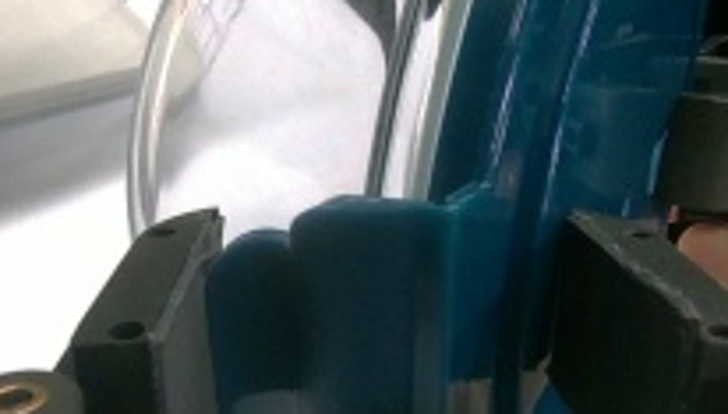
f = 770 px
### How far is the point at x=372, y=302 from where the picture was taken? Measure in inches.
The point at x=372, y=302 sits about 3.6 in away.

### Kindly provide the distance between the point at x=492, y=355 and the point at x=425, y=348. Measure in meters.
Roughly 0.015 m in a straight line.

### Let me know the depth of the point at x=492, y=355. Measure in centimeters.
10.1 cm, roughly.

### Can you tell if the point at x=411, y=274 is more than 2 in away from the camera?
Yes.

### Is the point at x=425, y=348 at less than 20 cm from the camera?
Yes.

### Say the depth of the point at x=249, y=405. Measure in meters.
0.105 m, roughly.

